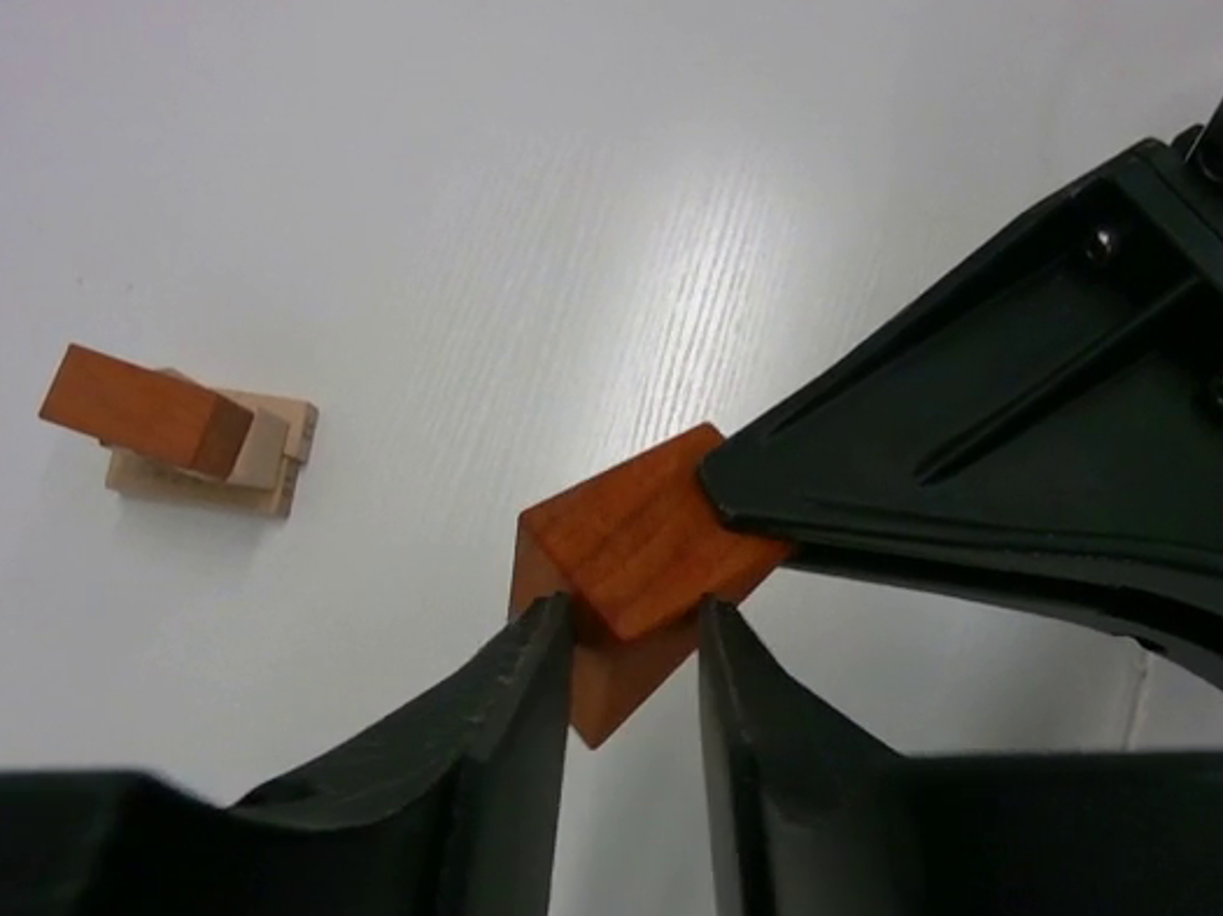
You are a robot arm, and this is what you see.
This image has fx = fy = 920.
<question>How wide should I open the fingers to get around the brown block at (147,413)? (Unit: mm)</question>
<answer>29</answer>
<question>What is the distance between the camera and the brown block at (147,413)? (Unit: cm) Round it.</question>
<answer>32</answer>
